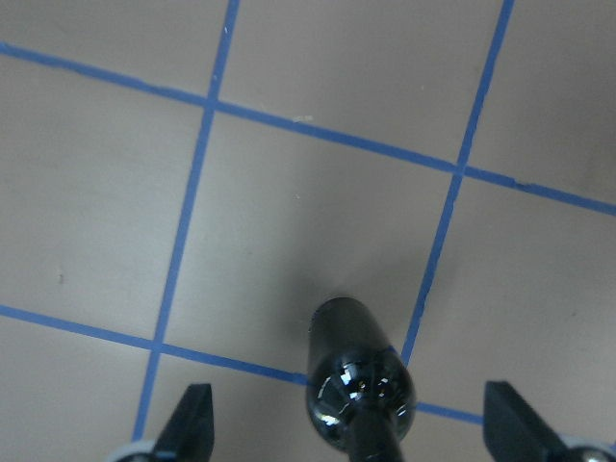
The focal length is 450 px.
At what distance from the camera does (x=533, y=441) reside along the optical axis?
0.113 meters

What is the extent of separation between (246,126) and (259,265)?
0.137 m

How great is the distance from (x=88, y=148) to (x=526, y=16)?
0.441 metres

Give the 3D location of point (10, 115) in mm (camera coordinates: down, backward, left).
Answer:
(-110, -427, 291)

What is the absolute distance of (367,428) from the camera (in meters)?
0.262

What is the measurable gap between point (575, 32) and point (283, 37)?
0.921ft

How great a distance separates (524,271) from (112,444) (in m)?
0.467

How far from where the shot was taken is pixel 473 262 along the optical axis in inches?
17.84

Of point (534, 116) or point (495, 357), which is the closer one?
point (534, 116)

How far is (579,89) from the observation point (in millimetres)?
434

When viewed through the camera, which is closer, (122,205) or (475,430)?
(122,205)

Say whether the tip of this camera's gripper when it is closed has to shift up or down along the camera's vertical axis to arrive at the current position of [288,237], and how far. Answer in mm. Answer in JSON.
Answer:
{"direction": "up", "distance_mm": 51}

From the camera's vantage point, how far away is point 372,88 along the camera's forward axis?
0.430m

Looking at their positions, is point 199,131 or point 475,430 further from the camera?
point 475,430

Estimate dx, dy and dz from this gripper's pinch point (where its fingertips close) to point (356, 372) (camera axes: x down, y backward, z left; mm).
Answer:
(37, -138, -18)

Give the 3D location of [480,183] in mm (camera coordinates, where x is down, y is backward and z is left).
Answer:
(-47, -444, -168)

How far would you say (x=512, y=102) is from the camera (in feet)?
1.425

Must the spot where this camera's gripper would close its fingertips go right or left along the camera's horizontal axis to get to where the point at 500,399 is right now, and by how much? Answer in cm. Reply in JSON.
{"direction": "right", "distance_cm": 4.5}

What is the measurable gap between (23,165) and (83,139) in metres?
0.065

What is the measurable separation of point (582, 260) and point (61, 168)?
53.1 cm

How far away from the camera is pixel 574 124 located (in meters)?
0.438

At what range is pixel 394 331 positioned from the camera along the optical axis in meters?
0.461

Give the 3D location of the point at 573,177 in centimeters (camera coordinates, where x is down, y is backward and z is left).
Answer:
(-5.3, -44.4, -26.1)

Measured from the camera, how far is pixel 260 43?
0.423 m

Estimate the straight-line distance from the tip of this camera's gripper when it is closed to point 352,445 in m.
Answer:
0.113
